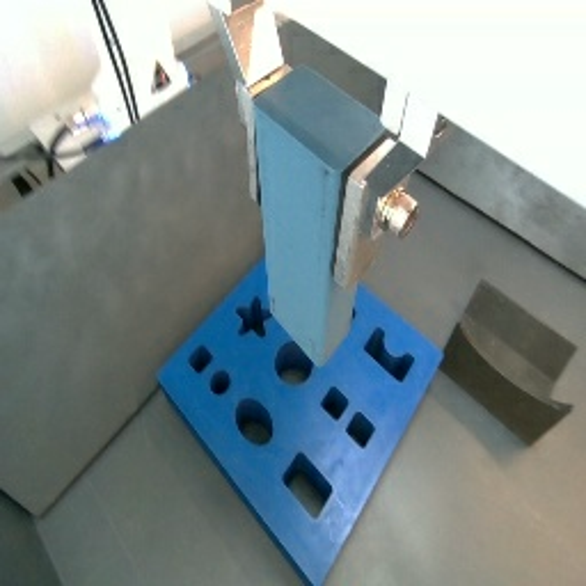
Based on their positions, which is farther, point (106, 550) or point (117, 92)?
point (117, 92)

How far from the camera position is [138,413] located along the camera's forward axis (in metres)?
0.422

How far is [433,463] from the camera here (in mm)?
392

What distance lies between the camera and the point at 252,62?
0.126 metres

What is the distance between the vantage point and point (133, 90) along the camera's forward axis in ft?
1.823

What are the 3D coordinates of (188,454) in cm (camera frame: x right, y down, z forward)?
(-10.9, 13.3, 40.0)

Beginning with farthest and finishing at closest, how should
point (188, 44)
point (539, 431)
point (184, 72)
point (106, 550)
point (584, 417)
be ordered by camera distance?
point (188, 44), point (184, 72), point (584, 417), point (539, 431), point (106, 550)

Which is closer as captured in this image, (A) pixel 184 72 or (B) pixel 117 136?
(B) pixel 117 136

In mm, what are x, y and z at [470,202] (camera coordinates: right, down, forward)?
(298, -113, 576)

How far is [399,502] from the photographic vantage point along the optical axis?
0.374 m

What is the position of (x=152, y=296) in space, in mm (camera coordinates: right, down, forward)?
(-160, 1, 426)

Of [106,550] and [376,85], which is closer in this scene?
[106,550]

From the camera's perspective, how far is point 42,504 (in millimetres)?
365

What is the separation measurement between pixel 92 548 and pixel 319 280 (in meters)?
0.355

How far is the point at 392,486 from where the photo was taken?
1.252ft

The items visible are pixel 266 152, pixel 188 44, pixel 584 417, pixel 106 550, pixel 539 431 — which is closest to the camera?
pixel 266 152

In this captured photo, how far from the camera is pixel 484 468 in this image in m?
0.389

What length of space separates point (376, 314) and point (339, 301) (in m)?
0.276

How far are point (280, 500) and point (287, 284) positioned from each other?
0.216 meters

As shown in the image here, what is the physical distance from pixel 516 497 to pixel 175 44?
3.057ft

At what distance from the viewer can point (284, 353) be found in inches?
16.61

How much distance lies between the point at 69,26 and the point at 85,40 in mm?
32

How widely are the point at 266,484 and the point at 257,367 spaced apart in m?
0.094
